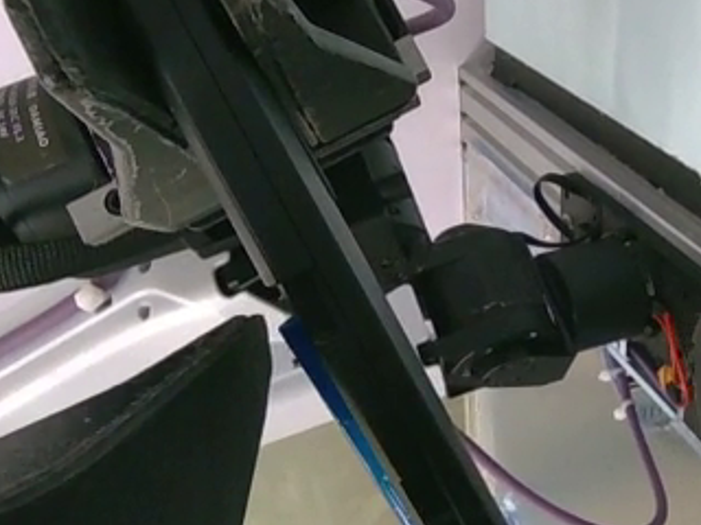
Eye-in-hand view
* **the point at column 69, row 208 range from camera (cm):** 24.7
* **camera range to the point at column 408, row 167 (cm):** 77.1
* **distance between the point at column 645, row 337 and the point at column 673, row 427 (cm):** 6.5
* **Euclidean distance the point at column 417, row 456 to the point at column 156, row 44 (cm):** 6.6
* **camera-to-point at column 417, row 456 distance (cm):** 12.3
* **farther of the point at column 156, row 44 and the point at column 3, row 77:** point at column 3, row 77
